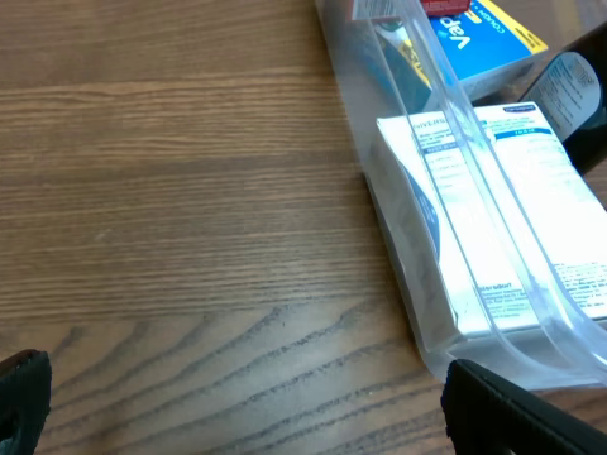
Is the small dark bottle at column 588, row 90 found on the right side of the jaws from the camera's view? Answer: yep
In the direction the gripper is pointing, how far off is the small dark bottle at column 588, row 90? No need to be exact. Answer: about 0.12 m
